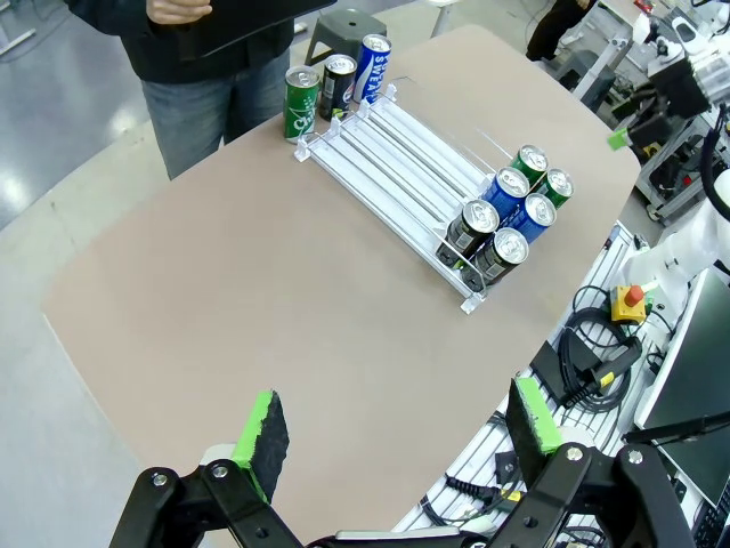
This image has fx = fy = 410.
pixel <323, 53> vs pixel <18, 328> closest: pixel <18, 328>
pixel <55, 233> camera distance (metres): 1.38
nearest to cam (pixel <499, 217>|pixel <509, 38>): pixel <499, 217>
depth reading for pixel <494, 437> (metres): 0.68
direct distance pixel <374, 521>–pixel <323, 53> (metres): 1.96
pixel <374, 521> camera range (metres): 0.47
